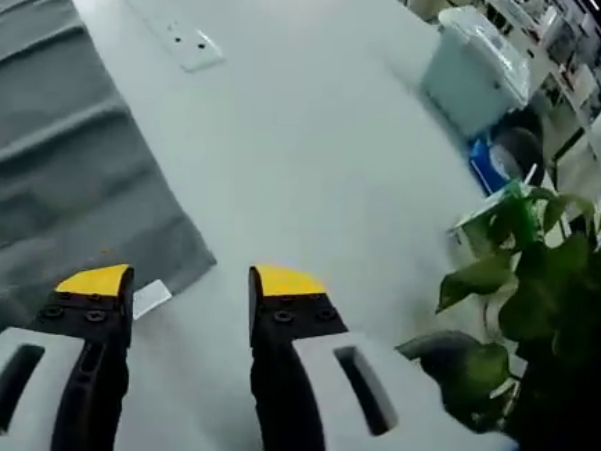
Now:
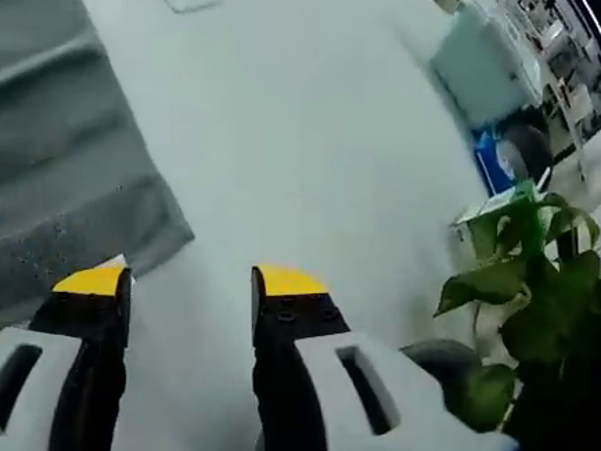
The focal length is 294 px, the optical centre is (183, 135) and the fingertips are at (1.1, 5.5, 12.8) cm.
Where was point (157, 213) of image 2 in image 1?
[185, 245]
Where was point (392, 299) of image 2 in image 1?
[391, 303]
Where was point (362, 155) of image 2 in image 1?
[357, 181]
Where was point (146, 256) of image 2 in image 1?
[177, 280]
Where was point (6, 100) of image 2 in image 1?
[47, 156]
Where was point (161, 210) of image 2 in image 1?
[189, 243]
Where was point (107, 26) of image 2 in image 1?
[127, 86]
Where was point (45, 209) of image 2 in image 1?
[86, 249]
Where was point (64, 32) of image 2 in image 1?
[92, 95]
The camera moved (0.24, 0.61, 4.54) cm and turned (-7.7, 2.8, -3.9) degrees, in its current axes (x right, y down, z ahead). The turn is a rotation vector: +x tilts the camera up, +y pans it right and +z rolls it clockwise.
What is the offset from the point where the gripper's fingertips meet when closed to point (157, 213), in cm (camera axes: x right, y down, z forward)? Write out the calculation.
In image 1: (185, 245)
Lens distortion: too large to triangulate
Depth by eye ≈ 18.9 cm
Right of the camera ≈ -1.7 cm
Down from the camera ≈ 5.2 cm
From the fingertips = (right, down, depth) − fingertips = (-1.7, 5.2, 18.9) − (1.1, 5.5, 12.8) = (-2.8, -0.3, 6.1) cm
Between the fingers? no
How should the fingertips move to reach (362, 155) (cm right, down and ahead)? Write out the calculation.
In image 1: (357, 181)
Lens distortion: large, but it has little effect on this depth
Corrected for the turn = (357, 181) rotated by (7.7, -2.8, 3.9) degrees = (334, 151)
Shift in x = 334 − 362 = -28 px
Pixels from centre = 334 − 183 = 151 px
Depth = (focal length × move right − pixels from centre × move ahead) / shift = (294 × 0.24 − 151 × 4.54) / (-28) = (70.56 − 685.54) / (-28) = -614.98 / (-28) = 22.0 cm
Right of the camera ≈ 15.5 cm
Down from the camera ≈ 1.8 cm
From the fingertips = (right, down, depth) − fingertips = (15.5, 1.8, 22.0) − (1.1, 5.5, 12.8) = (14.4, -3.7, 9.2) cm
Between the fingers? no
